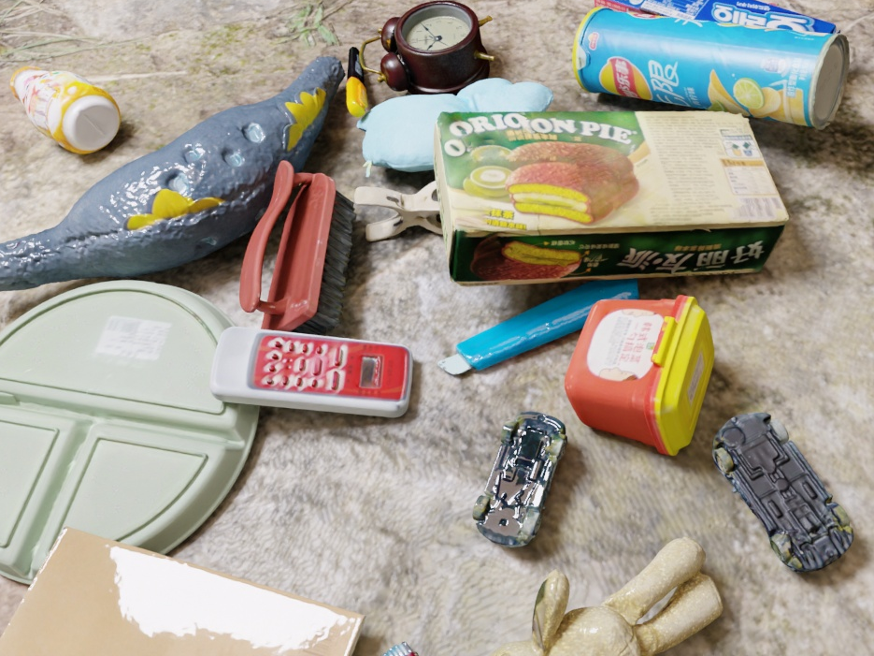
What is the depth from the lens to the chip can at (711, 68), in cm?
68.5
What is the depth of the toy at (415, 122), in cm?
72.1
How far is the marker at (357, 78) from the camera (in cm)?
77.2
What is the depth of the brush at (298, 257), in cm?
65.0
